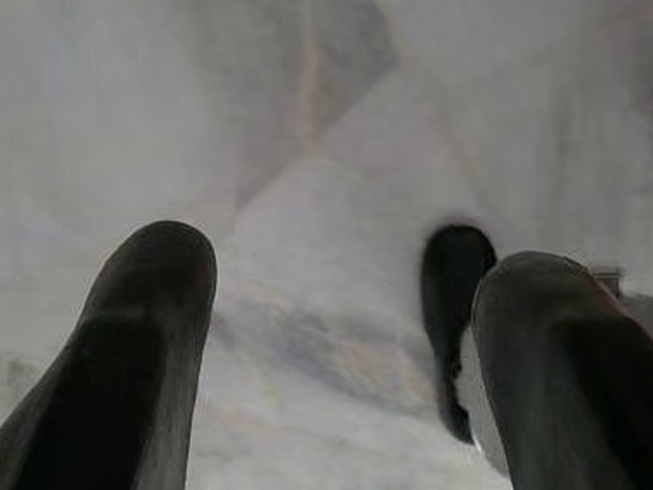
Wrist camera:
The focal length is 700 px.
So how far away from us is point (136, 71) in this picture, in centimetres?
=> Roughly 64.7 centimetres from the viewpoint.
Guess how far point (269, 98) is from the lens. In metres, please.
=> Close to 0.641 metres.
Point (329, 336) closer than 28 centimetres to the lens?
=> no
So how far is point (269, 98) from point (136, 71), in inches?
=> Best guess: 5.1 inches.
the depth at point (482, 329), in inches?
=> That's 4.0 inches.
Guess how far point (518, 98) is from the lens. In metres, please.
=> Looks like 0.627 metres.
